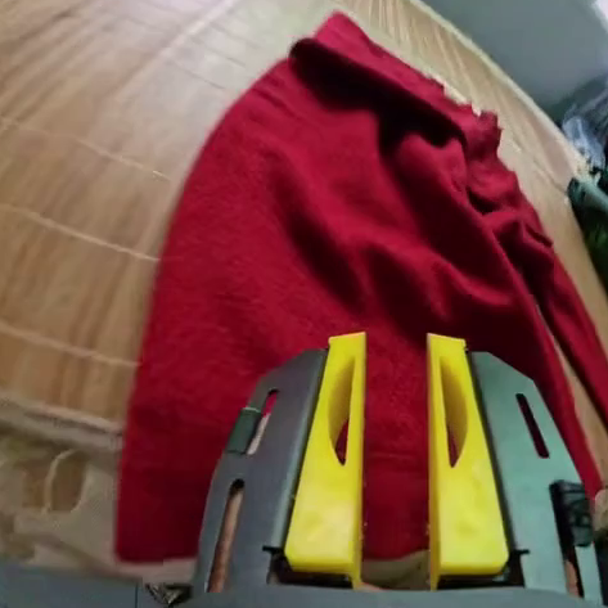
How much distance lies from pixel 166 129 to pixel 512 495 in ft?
1.07

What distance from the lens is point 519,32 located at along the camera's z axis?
4.477ft

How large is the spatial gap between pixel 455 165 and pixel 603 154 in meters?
2.16

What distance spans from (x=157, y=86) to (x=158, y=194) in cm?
12.8

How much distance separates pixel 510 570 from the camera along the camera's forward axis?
0.05 meters

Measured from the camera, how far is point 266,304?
9.18 inches

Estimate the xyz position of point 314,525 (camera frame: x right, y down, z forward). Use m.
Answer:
(0.000, 0.043, 0.064)

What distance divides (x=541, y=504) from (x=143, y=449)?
0.18m

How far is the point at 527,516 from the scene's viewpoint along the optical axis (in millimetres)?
54

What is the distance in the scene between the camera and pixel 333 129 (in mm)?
342

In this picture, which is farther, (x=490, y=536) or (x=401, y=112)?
(x=401, y=112)

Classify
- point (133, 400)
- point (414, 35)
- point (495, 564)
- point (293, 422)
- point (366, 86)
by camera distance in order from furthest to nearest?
point (414, 35) > point (366, 86) > point (133, 400) > point (293, 422) > point (495, 564)

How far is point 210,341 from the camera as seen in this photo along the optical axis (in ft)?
0.69

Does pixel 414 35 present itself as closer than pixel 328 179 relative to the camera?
No

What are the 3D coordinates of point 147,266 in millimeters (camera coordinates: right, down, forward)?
(-101, -25, 227)

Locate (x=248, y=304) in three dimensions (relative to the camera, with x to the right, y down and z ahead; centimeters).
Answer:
(-3.5, 0.0, 22.8)

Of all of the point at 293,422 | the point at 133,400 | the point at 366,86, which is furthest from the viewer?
the point at 366,86

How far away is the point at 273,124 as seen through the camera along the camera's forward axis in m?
0.31

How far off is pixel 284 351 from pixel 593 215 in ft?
3.18

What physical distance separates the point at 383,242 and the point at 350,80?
0.728 ft

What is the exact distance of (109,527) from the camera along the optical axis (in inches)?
6.73

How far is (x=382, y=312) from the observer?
0.27 m

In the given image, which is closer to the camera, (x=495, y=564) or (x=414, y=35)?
(x=495, y=564)
